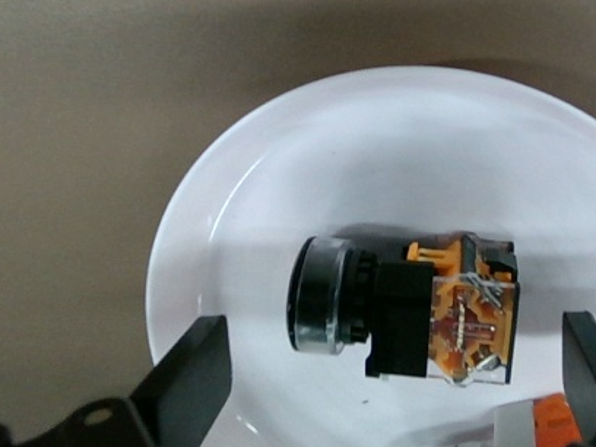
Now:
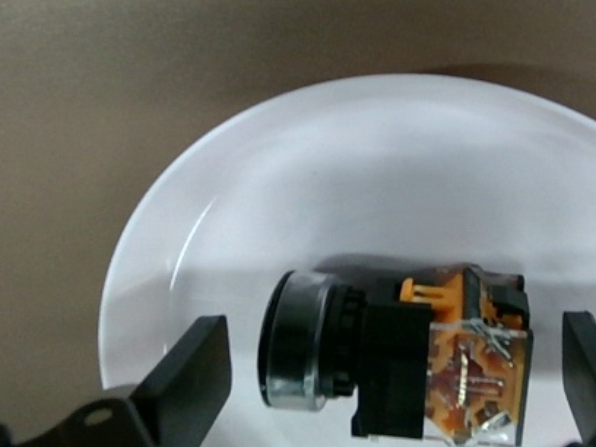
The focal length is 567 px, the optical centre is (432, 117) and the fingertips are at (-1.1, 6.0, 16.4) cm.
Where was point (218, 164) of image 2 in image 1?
[249, 146]
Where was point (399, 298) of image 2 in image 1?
[406, 258]
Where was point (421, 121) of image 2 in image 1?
[426, 108]
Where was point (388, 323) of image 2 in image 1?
[397, 278]
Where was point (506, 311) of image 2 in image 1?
[497, 269]
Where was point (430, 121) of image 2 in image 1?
[434, 108]
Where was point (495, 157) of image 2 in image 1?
[491, 139]
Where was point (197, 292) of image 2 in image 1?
[230, 258]
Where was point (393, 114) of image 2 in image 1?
[402, 102]
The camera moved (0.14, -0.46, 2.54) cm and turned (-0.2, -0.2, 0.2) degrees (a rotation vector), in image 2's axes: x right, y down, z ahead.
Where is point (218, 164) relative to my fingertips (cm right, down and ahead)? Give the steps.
Same point in image 1: (249, 146)
Lens distortion: small
Corrected for the turn = (249, 146) rotated by (0.2, 0.2, -0.2) degrees = (251, 145)
Shift in x = 251 - 218 = 33 px
Pixels from centre = 251 - 432 = -181 px
Depth = (focal length · move right - pixels from centre · move ahead) / shift = (567 · 0.14 - (-181) · 2.54) / 33 = (79.38 - (-459.74)) / 33 = 539.12 / 33 = 16.3 cm
Right of the camera = (x - centre x) · depth / focal length = (218 - 432) · 16.3 / 567 = -6.2 cm
Down from the camera = (y - centre y) · depth / focal length = (164 - 117) · 16.3 / 567 = 1.4 cm
Offset = (right, down, depth) - fingertips = (-6.2, 1.4, 16.3) - (-1.1, 6.0, 16.4) = (-5.1, -4.6, -0.1) cm
Would closing now pinch that exact spot? no
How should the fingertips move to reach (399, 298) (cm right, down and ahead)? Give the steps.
Same point in image 1: (406, 258)
Lens distortion: small
Corrected for the turn = (406, 258) rotated by (0.2, 0.2, -0.2) degrees = (408, 256)
Shift in y = 256 - 298 = -42 px
Pixels from centre = 256 - 117 = 139 px
Depth = (focal length · move down - pixels from centre · move ahead) / shift = (567 · (-0.46) - 139 · 2.54) / (-42) = (-260.82 - 353.06) / (-42) = -613.88 / (-42) = 14.6 cm
Right of the camera = (x - centre x) · depth / focal length = (399 - 432) · 14.6 / 567 = -0.8 cm
Down from the camera = (y - centre y) · depth / focal length = (298 - 117) · 14.6 / 567 = 4.7 cm
Offset = (right, down, depth) - fingertips = (-0.8, 4.7, 14.6) - (-1.1, 6.0, 16.4) = (0.3, -1.3, -1.8) cm
Would closing now pinch that exact spot? maybe
